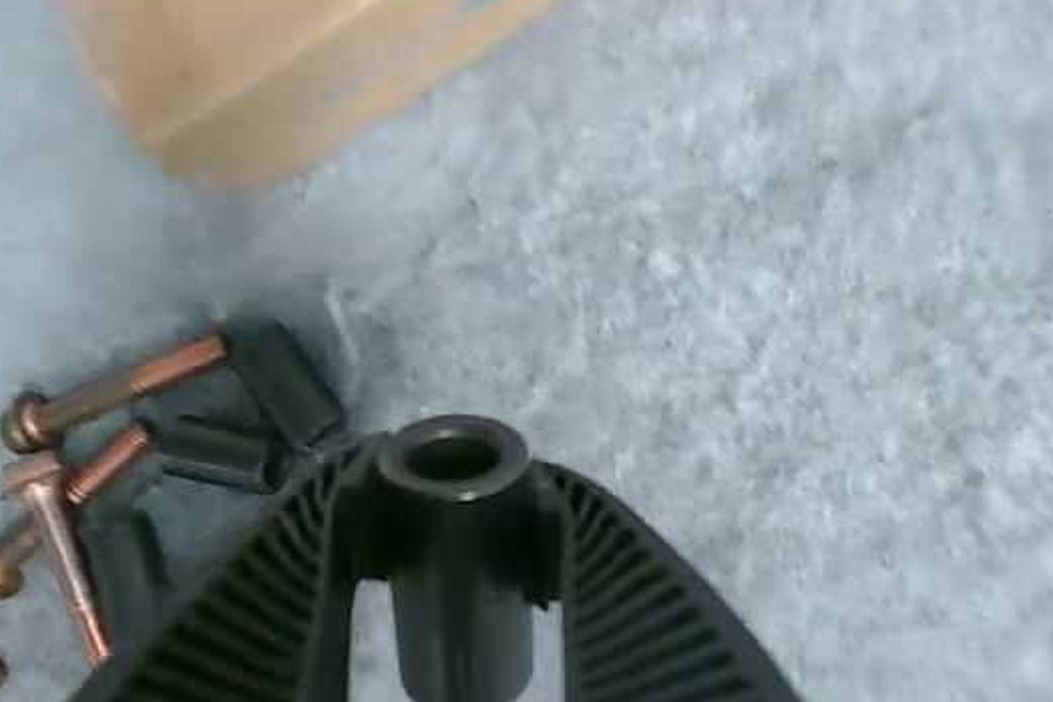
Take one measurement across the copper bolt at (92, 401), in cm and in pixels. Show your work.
Real span ~ 7.2 cm
Edges: (0, 430), (222, 361)
Span in pixels = sqrt((222 - 0)**2 + (430 - 361)**2) = 232 px
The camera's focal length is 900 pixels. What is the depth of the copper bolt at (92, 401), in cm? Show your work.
Distance from the camera = focal length * real span / span in pixels = 900 * 7.2 / 232 = 27.9 cm
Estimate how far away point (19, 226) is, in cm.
29.3
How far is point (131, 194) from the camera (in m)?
0.28
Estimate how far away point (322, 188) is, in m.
0.26
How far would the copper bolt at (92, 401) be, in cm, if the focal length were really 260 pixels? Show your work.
Distance from the camera = focal length * real span / span in pixels = 260 * 7.2 / 232 = 8.1 cm
